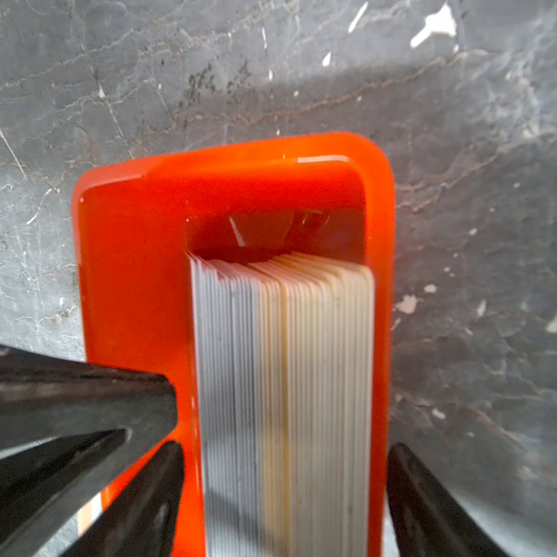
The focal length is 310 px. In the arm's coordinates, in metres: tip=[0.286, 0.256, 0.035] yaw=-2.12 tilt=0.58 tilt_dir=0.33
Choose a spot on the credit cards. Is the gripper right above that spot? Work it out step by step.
Credit cards: pixel (283, 361)
Spot straight below the gripper: (282, 457)
Error right in the picture ≈ 0.011 m
Error up in the picture ≈ 0.036 m
Picture right, in the arm's axes = (cos(yaw), sin(yaw)) = (cos(-2.12), sin(-2.12)) = (-0.522, -0.853)
Picture up, in the arm's axes = (-sin(yaw), cos(yaw)) = (0.853, -0.522)
Move = error right × picture right + error up × picture up = 0.011 × (-0.522, -0.853) + 0.036 × (0.853, -0.522) = (0.025, -0.028) m
New position = tip + move = (0.286, 0.256) + (0.025, -0.028) = (0.311, 0.228) m
Length of the move = √(0.025² + (-0.028)²) = 0.038 m
Lined up (within 0.02 m)? 0.038 ≥ 0.02, so no
